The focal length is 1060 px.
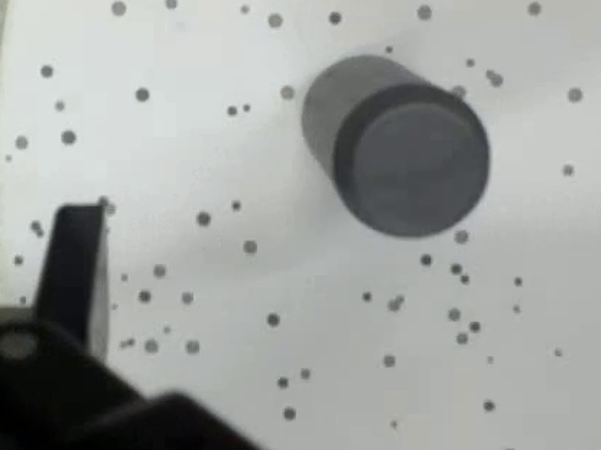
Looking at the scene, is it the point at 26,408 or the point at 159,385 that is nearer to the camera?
the point at 26,408

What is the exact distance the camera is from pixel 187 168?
228 mm

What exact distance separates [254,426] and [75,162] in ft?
0.234

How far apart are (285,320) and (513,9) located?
0.273 ft

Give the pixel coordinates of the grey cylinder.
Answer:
(411, 165)

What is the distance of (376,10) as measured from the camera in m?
0.224

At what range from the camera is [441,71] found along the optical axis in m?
0.227

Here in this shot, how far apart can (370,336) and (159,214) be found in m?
0.054

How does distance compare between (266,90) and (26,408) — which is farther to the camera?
(266,90)

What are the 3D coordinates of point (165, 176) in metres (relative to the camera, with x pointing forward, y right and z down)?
(0.229, -0.029, -0.011)

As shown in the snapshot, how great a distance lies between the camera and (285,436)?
0.243 m

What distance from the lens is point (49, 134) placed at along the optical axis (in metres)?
0.226

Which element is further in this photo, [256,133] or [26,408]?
[256,133]

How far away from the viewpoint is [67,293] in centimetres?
12.9

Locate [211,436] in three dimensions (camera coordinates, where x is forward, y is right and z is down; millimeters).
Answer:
(94, -8, 18)

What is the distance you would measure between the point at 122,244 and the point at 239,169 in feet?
0.101

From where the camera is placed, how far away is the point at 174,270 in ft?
0.764

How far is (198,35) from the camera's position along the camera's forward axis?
8.79 inches
